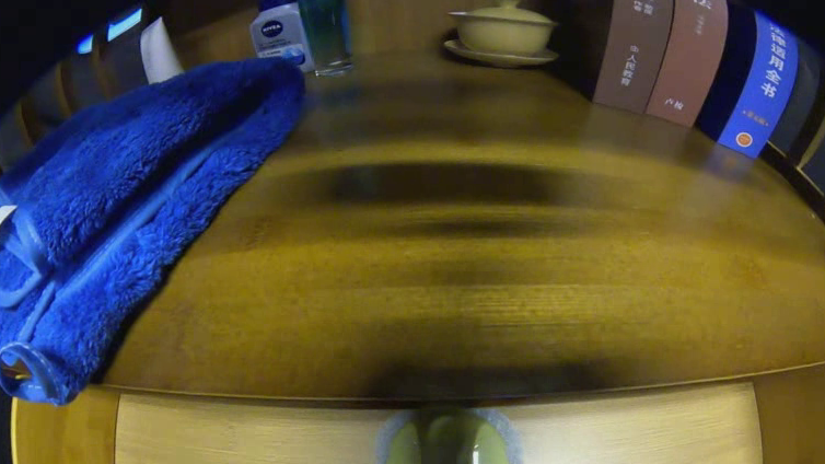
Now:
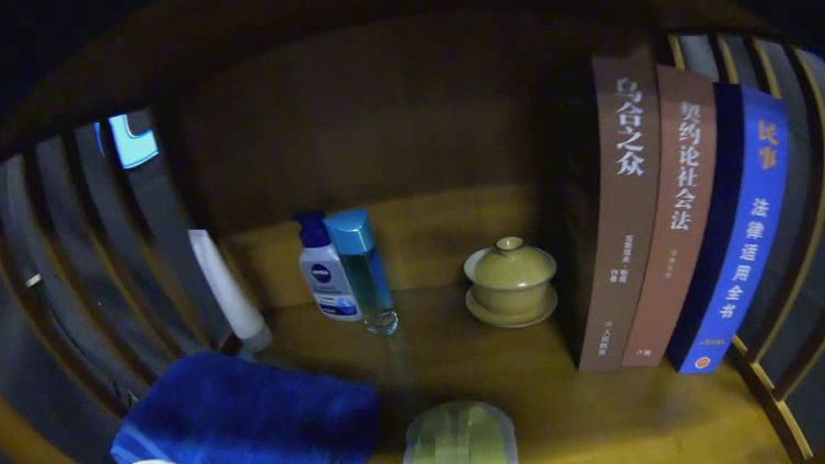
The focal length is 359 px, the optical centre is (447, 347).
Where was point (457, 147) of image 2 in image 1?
out of view
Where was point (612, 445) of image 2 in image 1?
[657, 169]
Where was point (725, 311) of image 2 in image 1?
[767, 89]
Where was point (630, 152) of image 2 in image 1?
out of view
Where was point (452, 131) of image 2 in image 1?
out of view
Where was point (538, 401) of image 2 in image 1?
[541, 112]
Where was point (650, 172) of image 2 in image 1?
out of view
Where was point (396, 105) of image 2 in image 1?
out of view
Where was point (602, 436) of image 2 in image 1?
[640, 157]
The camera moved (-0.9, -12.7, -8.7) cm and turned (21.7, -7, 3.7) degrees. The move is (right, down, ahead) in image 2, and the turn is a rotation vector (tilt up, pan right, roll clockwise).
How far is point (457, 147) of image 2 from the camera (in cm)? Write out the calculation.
Match in image 1: out of view, so can't triangulate
Depth ≈ 28.1 cm
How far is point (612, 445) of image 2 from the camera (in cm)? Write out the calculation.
Match in image 1: (657, 169)
Lens distortion: too large to triangulate
Depth ≈ 22.2 cm
